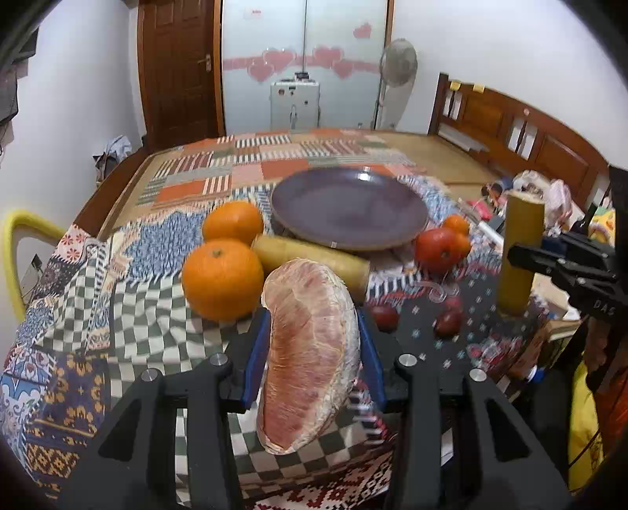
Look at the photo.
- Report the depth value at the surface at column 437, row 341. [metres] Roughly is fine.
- About 0.17 metres from the camera.
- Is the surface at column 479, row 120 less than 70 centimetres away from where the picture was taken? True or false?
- false
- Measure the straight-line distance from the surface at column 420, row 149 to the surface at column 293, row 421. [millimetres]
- Straight line: 1420 millimetres.
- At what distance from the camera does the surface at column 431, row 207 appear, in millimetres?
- 335 millimetres.
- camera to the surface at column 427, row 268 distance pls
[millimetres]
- About 224 millimetres.
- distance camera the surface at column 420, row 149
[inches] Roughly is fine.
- 47 inches.
